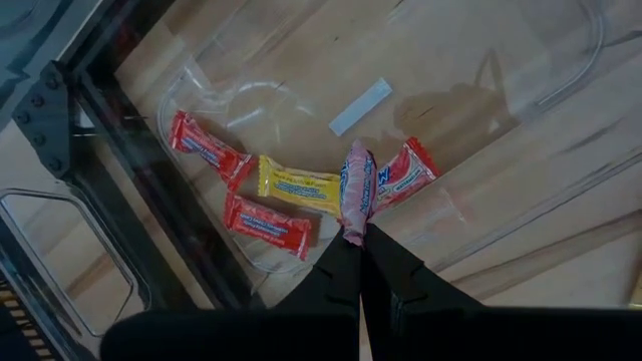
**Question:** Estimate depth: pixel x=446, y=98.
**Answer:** approximately 16.5 cm

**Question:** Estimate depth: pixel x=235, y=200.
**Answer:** approximately 20.5 cm

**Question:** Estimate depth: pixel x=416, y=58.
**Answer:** approximately 16.6 cm

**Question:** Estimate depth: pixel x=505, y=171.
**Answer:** approximately 16.3 cm

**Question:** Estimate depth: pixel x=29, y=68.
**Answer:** approximately 22.3 cm

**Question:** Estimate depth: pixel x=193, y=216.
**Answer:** approximately 21.6 cm

